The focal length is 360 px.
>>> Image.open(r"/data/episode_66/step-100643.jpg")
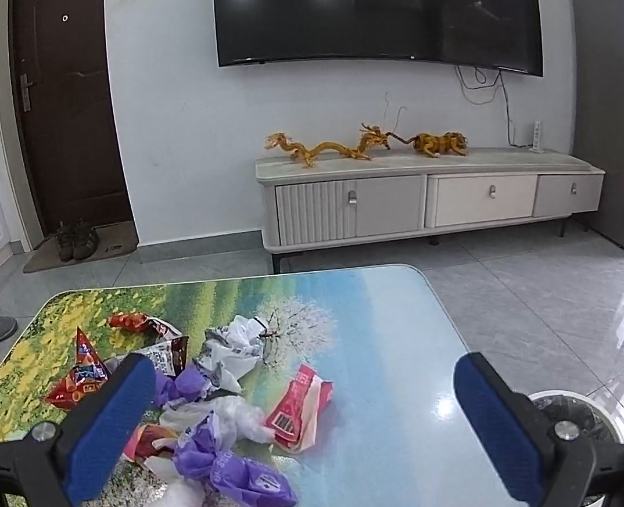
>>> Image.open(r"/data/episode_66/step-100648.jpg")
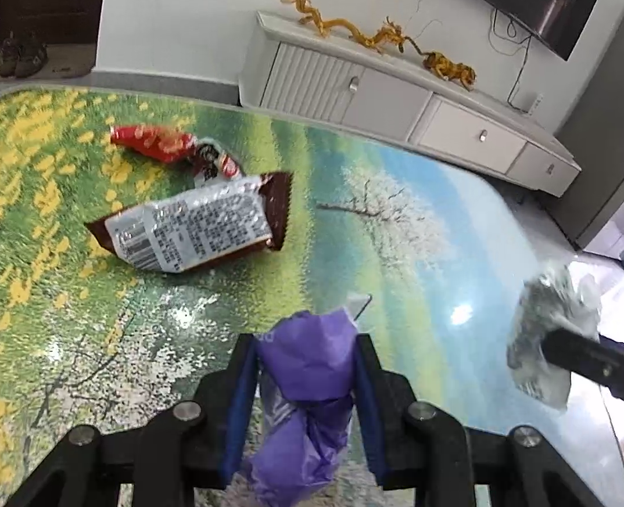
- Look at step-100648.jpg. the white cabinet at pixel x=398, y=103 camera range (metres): 1.16
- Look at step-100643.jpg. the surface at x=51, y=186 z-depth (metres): 1.86
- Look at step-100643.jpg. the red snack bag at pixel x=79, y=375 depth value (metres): 0.27
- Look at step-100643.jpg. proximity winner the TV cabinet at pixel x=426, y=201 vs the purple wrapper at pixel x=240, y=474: purple wrapper
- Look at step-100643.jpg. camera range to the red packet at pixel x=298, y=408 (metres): 0.27
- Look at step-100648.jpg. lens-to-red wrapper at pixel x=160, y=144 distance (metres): 0.21
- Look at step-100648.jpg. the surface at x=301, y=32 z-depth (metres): 0.97
